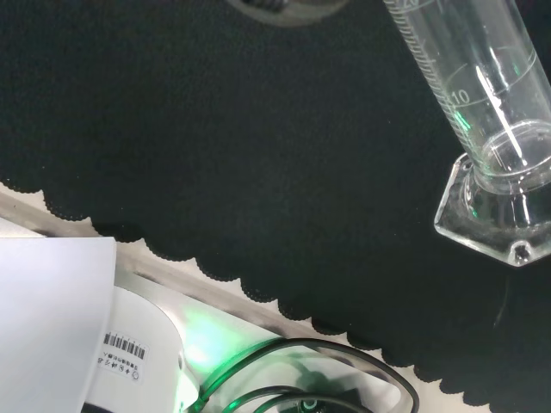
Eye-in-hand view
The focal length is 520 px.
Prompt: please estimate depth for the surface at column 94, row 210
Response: 13.4 inches

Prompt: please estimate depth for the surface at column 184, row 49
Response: 11.3 inches

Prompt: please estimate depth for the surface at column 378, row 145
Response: 13.0 inches

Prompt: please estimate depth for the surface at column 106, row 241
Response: 13.2 inches

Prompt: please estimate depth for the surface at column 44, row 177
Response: 12.8 inches

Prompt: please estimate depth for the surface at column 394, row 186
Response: 13.7 inches

